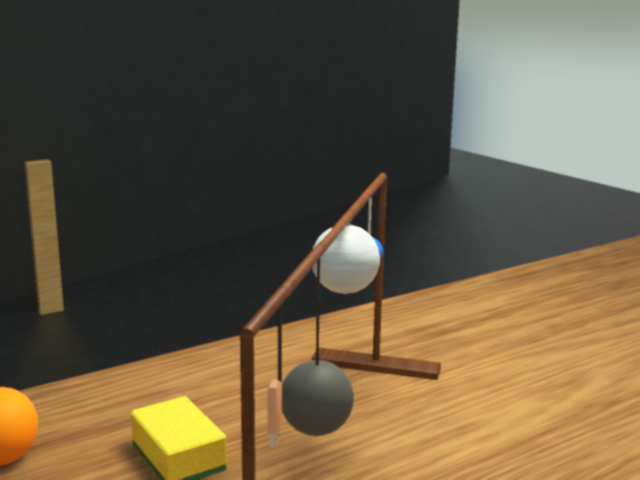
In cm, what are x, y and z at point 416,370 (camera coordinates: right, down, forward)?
(11.8, 16.0, 101.0)

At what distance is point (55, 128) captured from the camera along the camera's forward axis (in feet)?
11.203

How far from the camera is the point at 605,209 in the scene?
494.8 cm

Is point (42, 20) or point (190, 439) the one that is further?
point (42, 20)

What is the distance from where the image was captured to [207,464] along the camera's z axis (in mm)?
801

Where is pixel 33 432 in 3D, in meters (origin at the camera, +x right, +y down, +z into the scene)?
(-0.283, 0.190, 0.815)

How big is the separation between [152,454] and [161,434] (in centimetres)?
2.3

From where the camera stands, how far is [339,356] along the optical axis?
1.041 metres

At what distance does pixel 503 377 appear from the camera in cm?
101.8

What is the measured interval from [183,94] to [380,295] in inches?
120.30

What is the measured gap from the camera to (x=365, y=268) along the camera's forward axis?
0.781 meters

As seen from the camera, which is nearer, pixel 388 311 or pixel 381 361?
pixel 381 361

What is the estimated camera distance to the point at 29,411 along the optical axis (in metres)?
0.814

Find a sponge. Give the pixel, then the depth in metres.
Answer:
[178,440], 0.794 metres

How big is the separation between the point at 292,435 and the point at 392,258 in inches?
124.15

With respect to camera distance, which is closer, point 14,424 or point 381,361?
point 14,424

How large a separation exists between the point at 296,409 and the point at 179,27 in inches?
131.06

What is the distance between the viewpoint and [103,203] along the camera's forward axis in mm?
3670
